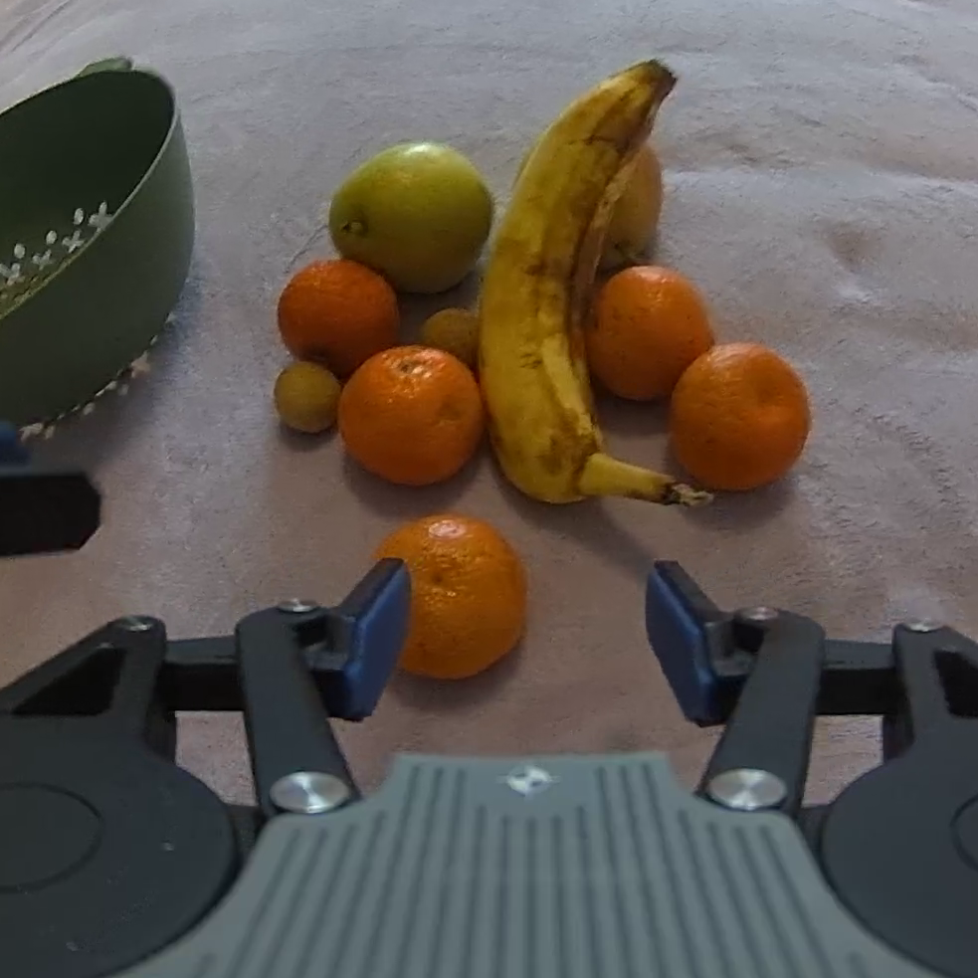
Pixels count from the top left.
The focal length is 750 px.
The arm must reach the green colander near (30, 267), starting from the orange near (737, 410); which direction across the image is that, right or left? left
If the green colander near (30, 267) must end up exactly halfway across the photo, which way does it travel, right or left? right
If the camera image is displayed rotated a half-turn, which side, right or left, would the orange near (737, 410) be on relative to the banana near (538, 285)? left
